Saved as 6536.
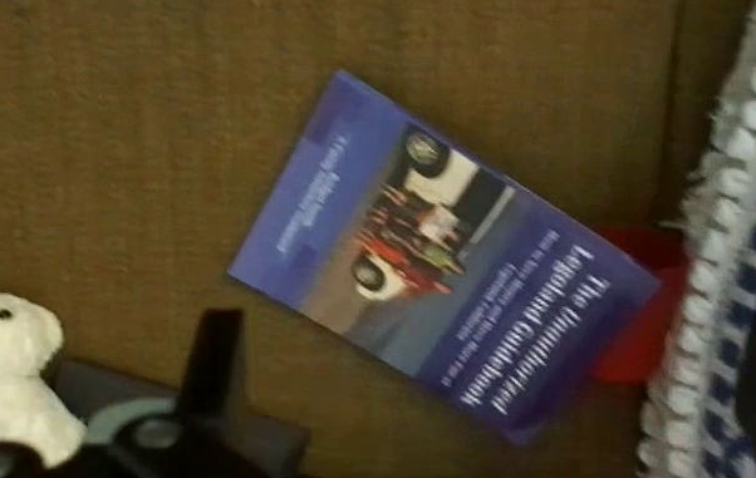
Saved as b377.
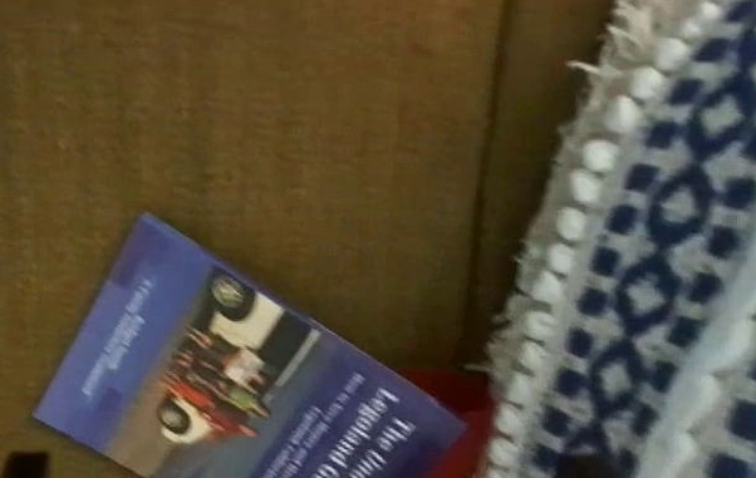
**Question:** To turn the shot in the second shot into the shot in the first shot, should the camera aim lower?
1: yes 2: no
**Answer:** 1

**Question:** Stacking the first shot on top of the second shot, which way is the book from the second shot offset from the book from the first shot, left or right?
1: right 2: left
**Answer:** 2

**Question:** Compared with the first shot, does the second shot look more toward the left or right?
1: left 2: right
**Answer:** 2

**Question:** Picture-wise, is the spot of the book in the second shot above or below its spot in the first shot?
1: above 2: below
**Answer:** 2

